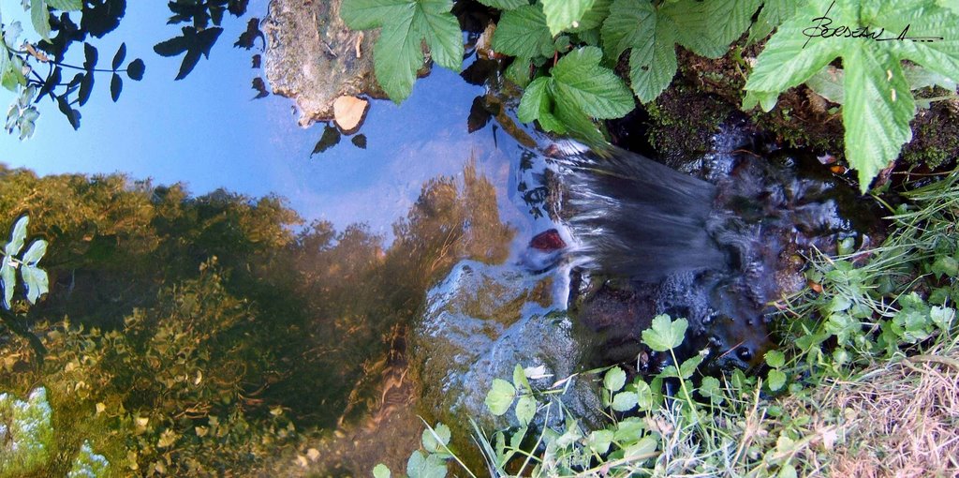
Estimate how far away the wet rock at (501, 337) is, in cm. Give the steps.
Endpoints: (415, 349), (591, 349)
Actual span ≈ 21.5 cm
Apparent span = 591 - 415 = 176 px
Focal length ≈ 730 px
Depth = focal length × actual span / apparent span = 730 × 21.5 / 176 = 89.2 cm
